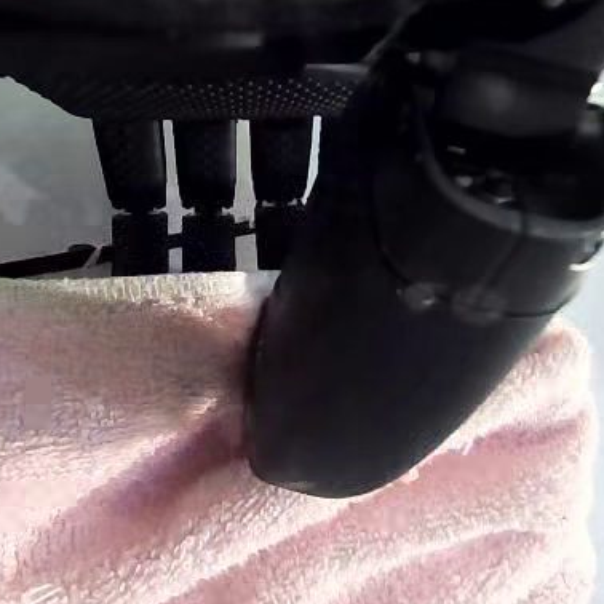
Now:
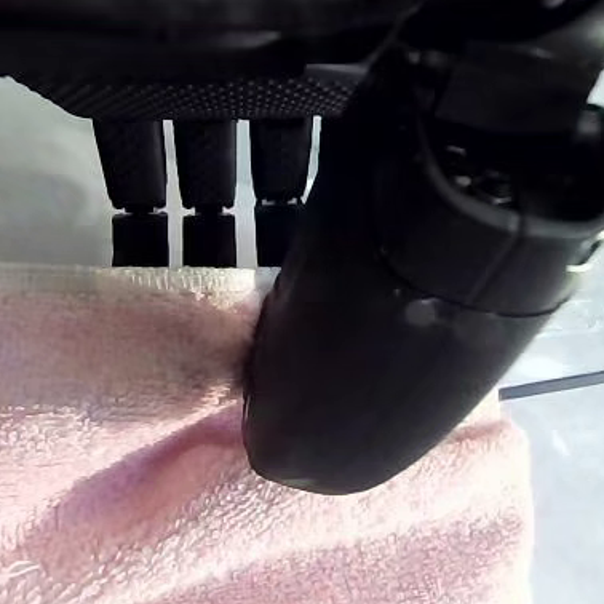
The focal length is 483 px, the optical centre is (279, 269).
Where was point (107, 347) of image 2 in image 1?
moved
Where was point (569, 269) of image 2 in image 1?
on the gripper
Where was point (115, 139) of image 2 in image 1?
on the gripper
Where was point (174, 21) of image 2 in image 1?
on the gripper
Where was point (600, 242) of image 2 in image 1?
on the gripper
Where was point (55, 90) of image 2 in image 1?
on the gripper
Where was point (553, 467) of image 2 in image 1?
hidden
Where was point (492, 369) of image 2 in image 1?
on the gripper
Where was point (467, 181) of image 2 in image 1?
on the gripper
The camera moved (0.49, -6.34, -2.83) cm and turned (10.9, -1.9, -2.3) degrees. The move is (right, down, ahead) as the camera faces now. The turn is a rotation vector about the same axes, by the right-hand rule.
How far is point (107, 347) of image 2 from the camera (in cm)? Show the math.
Same point in image 1: it moved, so can't triangulate
Estimated depth ≈ 9.0 cm
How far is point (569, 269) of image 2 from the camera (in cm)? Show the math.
Same point in image 1: it moves with the camera, so can't triangulate
Estimated depth ≈ 5.6 cm
